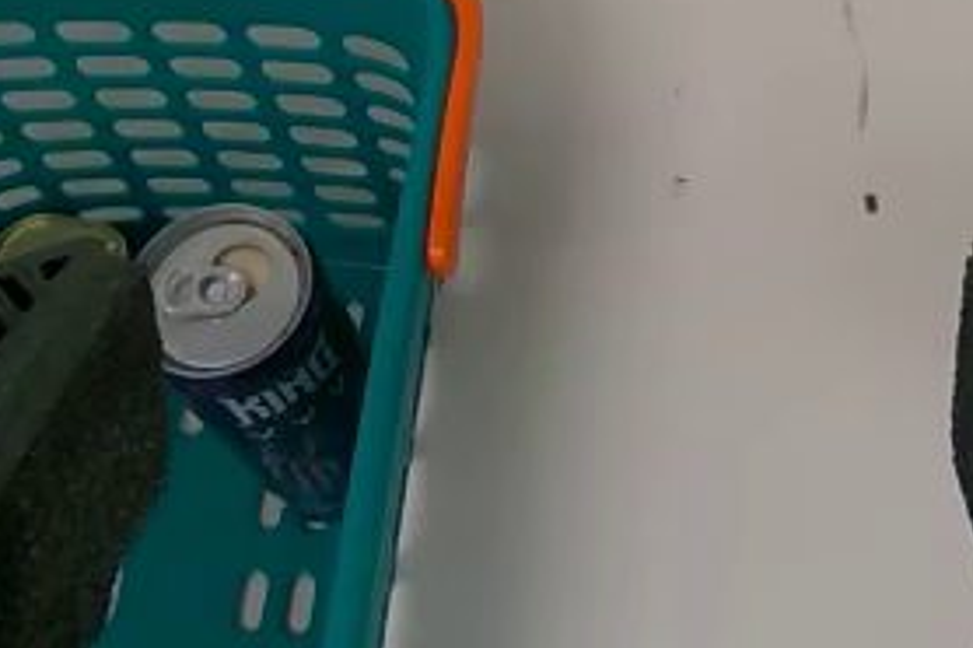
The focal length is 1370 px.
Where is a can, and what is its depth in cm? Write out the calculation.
Location: (257, 338)
Edges: (193, 405), (348, 316)
Apparent size = √((348 - 193)² + (405 - 316)²) = 179 px
Real size ≈ 5.1 cm
Depth = focal length · real size / apparent size = 1370 · 5.1 / 179 = 39.0 cm
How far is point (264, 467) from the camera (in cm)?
44.8
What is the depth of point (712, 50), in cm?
44.0
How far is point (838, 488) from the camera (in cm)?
36.9
